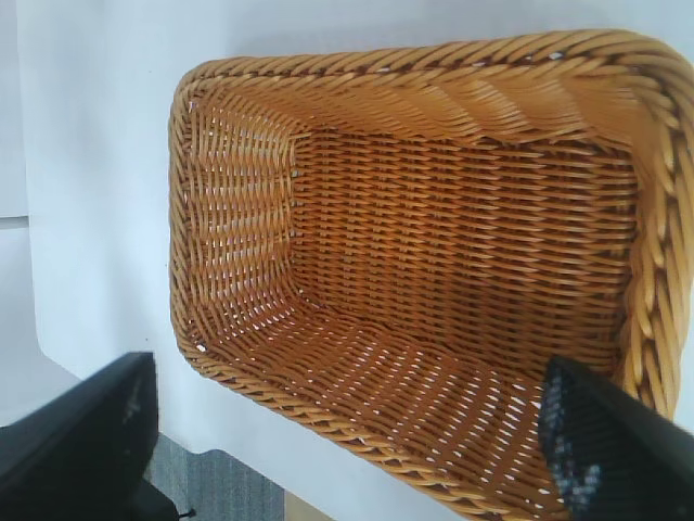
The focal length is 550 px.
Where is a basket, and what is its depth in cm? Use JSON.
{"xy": [408, 225], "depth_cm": 32.8}
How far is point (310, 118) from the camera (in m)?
0.346
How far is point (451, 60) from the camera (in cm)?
21.3
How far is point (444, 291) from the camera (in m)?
0.317
